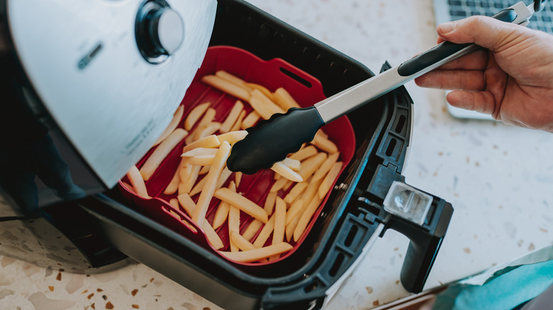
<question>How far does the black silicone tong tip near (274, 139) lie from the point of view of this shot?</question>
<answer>44.6 centimeters or so.</answer>
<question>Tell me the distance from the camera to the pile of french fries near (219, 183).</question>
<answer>Estimated at 49.2 centimeters.</answer>
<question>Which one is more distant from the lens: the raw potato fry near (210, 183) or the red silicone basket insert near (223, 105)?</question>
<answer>The red silicone basket insert.</answer>
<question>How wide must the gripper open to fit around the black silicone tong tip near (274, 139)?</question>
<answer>It measures about 3.4 centimeters.</answer>
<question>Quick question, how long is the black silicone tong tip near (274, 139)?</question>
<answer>8.3 centimeters or so.</answer>
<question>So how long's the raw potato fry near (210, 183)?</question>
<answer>Around 7.0 centimeters, longest side.</answer>
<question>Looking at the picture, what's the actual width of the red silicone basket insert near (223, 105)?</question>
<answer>About 18.7 centimeters.</answer>
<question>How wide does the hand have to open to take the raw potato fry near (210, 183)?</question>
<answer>That'd be about 0.9 centimeters.</answer>
